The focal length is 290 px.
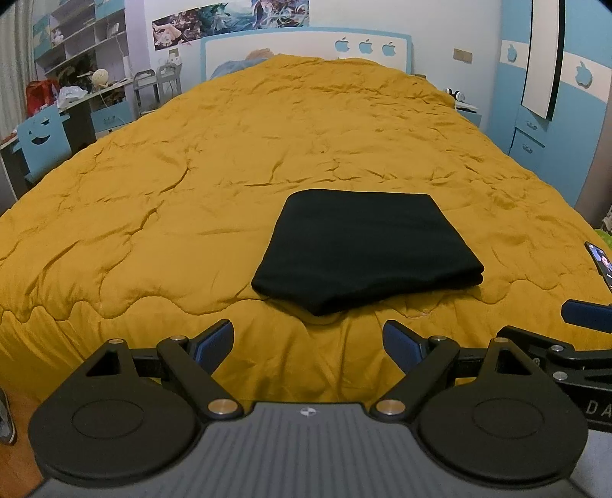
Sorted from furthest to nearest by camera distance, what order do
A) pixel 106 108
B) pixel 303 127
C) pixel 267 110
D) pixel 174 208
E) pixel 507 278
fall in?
pixel 106 108, pixel 267 110, pixel 303 127, pixel 174 208, pixel 507 278

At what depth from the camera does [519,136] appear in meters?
1.492

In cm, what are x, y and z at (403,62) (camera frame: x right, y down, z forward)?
(70.5, -139.2, 163.8)

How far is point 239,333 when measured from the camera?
0.834 ft

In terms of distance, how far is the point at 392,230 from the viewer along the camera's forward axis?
1.138 ft

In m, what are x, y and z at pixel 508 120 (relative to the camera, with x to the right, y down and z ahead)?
(1.545, -1.026, 1.587)

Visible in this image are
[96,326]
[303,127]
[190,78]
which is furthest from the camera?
[190,78]

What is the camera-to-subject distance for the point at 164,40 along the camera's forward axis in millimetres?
1570

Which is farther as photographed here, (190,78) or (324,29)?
(190,78)

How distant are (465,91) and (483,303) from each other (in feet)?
7.534

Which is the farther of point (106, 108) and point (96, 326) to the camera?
point (106, 108)

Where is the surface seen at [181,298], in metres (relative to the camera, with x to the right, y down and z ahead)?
(-0.123, 0.043, 0.263)

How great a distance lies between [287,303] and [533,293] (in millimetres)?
303

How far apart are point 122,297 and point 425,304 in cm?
32.0

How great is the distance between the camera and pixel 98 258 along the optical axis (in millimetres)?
301

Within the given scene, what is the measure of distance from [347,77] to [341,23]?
706 mm

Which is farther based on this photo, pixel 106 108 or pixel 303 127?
pixel 106 108

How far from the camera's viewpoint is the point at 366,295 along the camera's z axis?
257 millimetres

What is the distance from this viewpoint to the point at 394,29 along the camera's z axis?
152.0cm

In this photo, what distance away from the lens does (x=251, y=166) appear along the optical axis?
604 millimetres

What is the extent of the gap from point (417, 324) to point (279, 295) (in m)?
0.138

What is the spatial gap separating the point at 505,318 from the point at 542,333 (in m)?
0.055

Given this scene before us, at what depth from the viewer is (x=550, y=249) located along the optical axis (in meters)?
0.341
